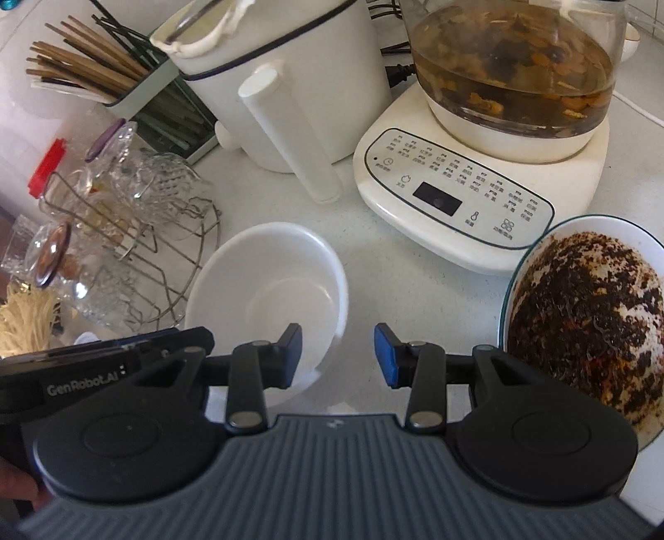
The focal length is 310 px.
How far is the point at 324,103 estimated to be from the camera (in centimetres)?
19.9

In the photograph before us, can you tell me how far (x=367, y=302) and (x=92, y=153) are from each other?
287mm

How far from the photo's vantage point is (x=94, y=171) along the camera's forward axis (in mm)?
185

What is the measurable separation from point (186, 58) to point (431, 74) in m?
0.162

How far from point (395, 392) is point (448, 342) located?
0.045 m

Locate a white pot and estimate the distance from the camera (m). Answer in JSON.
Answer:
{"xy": [269, 83], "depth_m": 0.131}

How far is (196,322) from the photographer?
187 mm

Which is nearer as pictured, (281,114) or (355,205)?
(281,114)

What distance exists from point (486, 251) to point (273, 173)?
214 millimetres

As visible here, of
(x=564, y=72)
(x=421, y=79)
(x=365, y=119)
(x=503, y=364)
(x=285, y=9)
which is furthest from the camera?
(x=365, y=119)

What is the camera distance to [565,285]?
13.7cm

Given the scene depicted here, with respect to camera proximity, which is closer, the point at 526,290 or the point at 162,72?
the point at 526,290

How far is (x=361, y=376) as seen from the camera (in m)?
0.184

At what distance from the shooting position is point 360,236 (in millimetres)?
229

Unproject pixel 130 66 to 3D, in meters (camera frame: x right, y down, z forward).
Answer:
(-0.228, -0.213, 0.231)

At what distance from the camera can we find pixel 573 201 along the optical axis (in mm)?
148

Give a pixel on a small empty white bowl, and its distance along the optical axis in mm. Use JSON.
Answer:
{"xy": [265, 291], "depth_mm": 219}

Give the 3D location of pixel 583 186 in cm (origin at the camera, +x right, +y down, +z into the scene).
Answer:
(16.1, -4.8, 14.9)

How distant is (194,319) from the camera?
187mm
